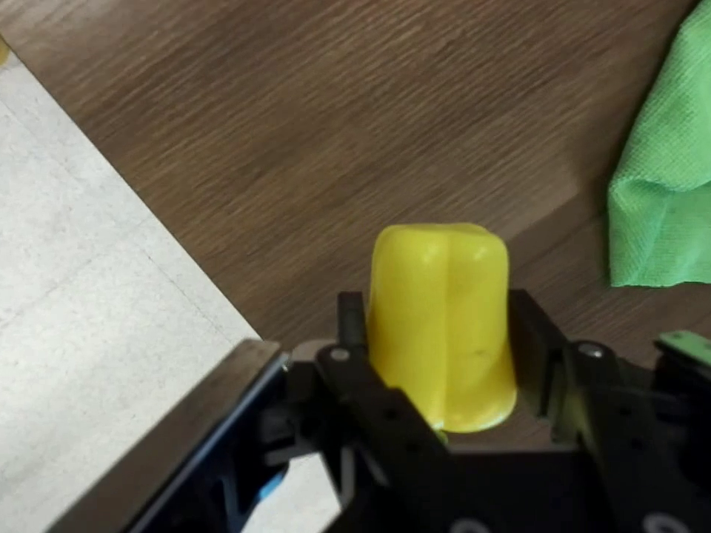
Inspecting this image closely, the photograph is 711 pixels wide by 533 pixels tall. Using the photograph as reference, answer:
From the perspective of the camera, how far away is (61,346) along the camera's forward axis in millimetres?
951

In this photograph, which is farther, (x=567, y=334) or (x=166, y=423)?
(x=567, y=334)

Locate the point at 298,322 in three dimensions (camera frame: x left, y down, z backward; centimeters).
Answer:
(2.8, 2.7, -26.4)

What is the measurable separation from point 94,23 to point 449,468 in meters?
0.201

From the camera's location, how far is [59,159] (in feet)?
2.760

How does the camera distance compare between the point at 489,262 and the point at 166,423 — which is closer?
the point at 166,423

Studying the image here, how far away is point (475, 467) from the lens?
0.090 meters

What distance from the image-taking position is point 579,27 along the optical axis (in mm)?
237

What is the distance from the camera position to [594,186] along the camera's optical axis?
10.61 inches

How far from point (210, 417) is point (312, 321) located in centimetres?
16.6

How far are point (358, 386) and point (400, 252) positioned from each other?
0.051 meters

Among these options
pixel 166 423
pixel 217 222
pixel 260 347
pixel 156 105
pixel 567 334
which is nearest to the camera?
pixel 166 423

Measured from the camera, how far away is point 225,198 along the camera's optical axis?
23.3cm

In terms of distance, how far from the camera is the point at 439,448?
8.7 centimetres

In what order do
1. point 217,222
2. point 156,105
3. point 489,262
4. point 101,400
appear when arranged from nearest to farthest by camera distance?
point 489,262, point 156,105, point 217,222, point 101,400

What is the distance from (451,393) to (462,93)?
0.142 metres

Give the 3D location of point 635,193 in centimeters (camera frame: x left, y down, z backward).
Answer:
(-13.1, -3.4, -25.7)

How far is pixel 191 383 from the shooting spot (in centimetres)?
103.0

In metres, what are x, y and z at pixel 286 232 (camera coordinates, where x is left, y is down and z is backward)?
(0.031, -0.016, -0.245)

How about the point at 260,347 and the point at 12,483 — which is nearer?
the point at 260,347

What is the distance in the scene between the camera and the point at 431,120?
0.240 meters

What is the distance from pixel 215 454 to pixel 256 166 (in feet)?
0.523

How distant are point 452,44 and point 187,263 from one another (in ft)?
2.597
